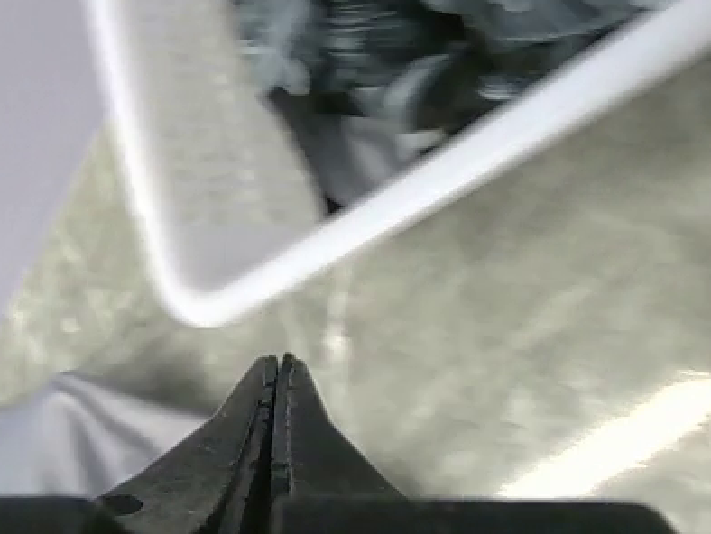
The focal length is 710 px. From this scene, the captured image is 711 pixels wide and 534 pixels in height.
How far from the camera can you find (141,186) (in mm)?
286

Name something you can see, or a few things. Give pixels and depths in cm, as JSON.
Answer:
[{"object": "pillowcase", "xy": [56, 428], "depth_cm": 48.3}]

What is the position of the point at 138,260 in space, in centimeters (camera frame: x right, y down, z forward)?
(-15.5, -0.4, 49.5)

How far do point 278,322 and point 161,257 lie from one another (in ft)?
0.413

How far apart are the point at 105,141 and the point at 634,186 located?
40.0cm

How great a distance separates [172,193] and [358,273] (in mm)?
106

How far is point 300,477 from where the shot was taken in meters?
0.083

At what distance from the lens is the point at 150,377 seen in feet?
1.570

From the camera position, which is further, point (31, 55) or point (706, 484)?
point (31, 55)

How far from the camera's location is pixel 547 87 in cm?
17.6

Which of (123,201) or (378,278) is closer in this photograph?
(378,278)

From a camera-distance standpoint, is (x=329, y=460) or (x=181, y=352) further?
(x=181, y=352)

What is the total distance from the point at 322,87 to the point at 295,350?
0.143 meters

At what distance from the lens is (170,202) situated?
285mm

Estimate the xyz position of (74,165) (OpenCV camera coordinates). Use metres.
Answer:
(-0.222, -0.081, 0.547)

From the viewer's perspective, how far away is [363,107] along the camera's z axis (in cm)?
30.5

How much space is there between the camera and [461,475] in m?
0.307

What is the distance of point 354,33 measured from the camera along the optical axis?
0.298m
